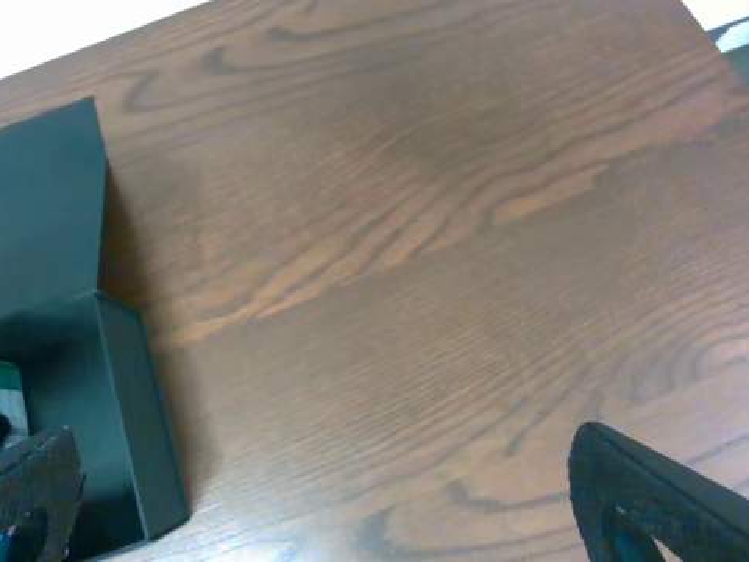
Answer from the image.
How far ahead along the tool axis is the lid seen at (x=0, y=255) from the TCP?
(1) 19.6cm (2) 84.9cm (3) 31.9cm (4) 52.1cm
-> 3
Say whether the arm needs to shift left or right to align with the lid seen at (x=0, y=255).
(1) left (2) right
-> 1
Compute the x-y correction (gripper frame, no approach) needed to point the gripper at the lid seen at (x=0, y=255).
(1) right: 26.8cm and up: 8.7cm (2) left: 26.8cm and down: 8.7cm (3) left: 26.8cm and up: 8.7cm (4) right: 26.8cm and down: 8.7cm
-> 2
